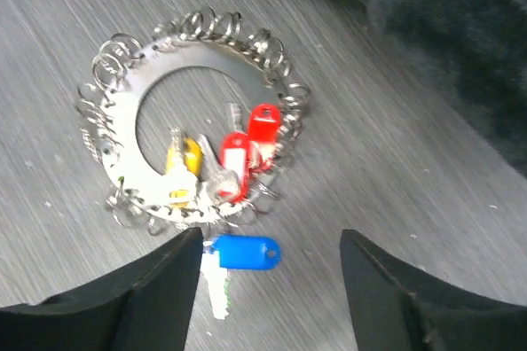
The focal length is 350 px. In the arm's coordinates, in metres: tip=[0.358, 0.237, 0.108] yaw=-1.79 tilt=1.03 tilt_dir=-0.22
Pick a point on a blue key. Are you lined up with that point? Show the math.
Blue key: pixel (247, 253)
Spot straight below the gripper: (272, 241)
Gap right in the picture ~ -0.017 m
Gap up in the picture ~ -0.008 m
Picture right, in the arm's axes = (cos(yaw), sin(yaw)) = (cos(-1.79), sin(-1.79)) = (-0.217, -0.976)
Picture up, in the arm's axes = (-sin(yaw), cos(yaw)) = (0.976, -0.217)
Move = gap right * picture right + gap up * picture up = -0.017 * (-0.217, -0.976) + (-0.008) * (0.976, -0.217) = (-0.004, 0.018) m
New position = tip + move = (0.358, 0.237) + (-0.004, 0.018) = (0.354, 0.255) m
Distance to move = sqrt((-0.004)**2 + 0.018**2) = 0.018 m
Lined up (within 0.02 m)? 0.018 < 0.02, so yes
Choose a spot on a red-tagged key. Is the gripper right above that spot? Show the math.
Red-tagged key: pixel (265, 120)
Spot straight below the gripper: (272, 241)
Gap right in the picture ~ -0.005 m
Gap up in the picture ~ 0.083 m
Picture right, in the arm's axes = (cos(yaw), sin(yaw)) = (cos(-1.79), sin(-1.79)) = (-0.217, -0.976)
Picture up, in the arm's axes = (-sin(yaw), cos(yaw)) = (0.976, -0.217)
Move = gap right * picture right + gap up * picture up = -0.005 * (-0.217, -0.976) + 0.083 * (0.976, -0.217) = (0.082, -0.013) m
New position = tip + move = (0.358, 0.237) + (0.082, -0.013) = (0.440, 0.224) m
Distance to move = sqrt(0.082**2 + (-0.013)**2) = 0.083 m
Lined up (within 0.02 m)? 0.083 >= 0.02, so no
